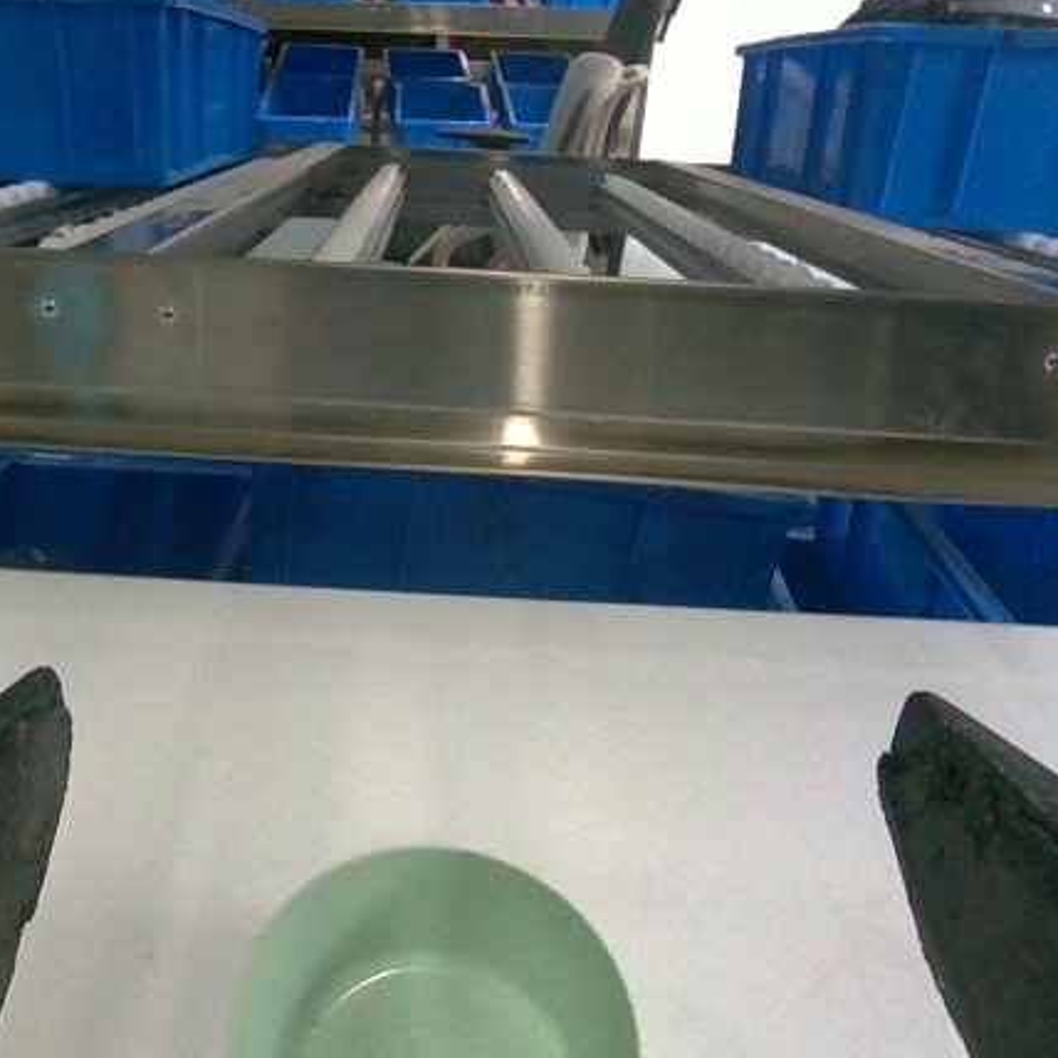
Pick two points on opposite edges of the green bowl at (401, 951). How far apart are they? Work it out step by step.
Actual size ≈ 11.4 cm
Opposite edges: (250, 951), (606, 951)
Size in pixels = 606 − 250 = 356 px
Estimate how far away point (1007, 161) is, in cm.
87.8
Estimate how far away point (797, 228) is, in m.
0.795
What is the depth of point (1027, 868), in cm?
8.0
